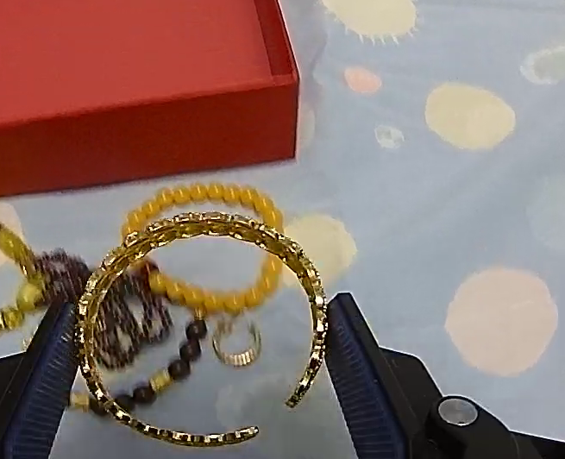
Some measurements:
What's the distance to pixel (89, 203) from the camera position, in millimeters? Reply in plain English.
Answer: Pixel (89, 203) sits 224 mm from the camera.
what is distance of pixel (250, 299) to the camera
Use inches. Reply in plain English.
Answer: From the lens, pixel (250, 299) is about 7.8 in away.
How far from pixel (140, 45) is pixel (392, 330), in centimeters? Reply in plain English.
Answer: In the real scene, pixel (392, 330) and pixel (140, 45) are separated by 20.1 cm, point to point.
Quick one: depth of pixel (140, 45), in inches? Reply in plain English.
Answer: The range from the camera to pixel (140, 45) is 10.9 in.
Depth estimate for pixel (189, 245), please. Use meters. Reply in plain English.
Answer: The distance from the camera to pixel (189, 245) is 0.213 m.
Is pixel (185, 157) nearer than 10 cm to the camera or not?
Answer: no
